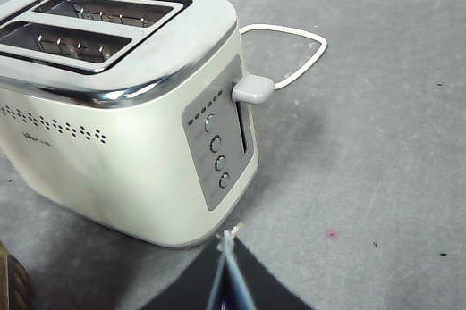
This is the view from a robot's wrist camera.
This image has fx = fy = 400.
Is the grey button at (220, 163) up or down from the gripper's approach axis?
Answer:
In gripper coordinates, the vertical direction toward the grey button at (220, 163) is down.
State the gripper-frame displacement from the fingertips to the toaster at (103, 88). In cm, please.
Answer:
Roughly 7.8 centimeters to the left, 2.7 centimeters up and 13.1 centimeters forward.
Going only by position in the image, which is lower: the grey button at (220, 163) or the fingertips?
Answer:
In the image, the fingertips appear lower than the grey button at (220, 163).
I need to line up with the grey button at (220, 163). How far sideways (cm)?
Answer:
Maybe 0.9 centimeters to the left.
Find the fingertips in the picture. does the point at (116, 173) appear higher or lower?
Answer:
The point at (116, 173) is higher in the picture.
